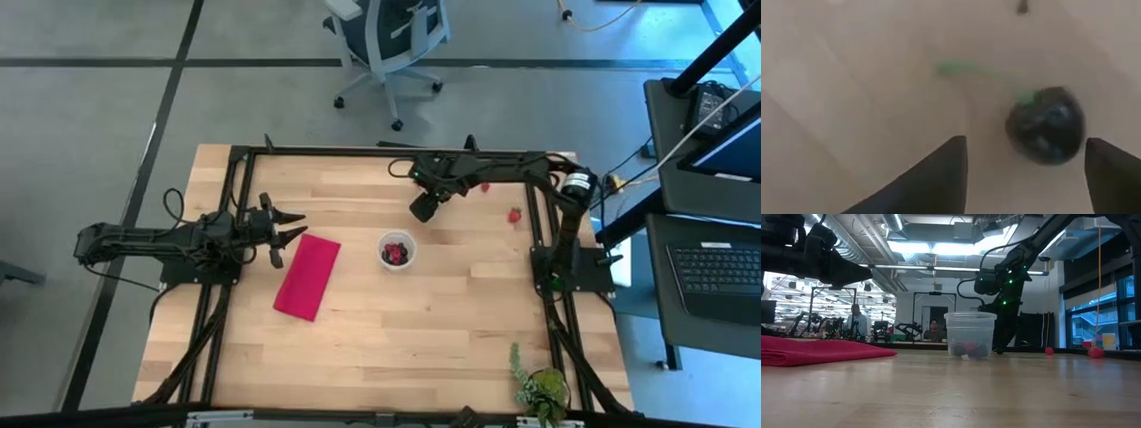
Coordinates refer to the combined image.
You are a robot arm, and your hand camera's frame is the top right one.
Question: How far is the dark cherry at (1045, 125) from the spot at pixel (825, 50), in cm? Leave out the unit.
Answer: 8.1

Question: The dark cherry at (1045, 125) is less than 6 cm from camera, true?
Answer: No.

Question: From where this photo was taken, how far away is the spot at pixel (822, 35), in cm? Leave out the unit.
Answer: 12.6

